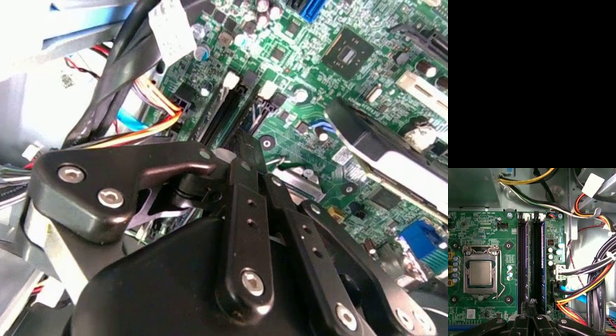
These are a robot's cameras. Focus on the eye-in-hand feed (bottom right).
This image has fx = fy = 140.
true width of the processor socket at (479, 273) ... 29 millimeters
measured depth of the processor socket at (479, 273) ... 189 millimeters
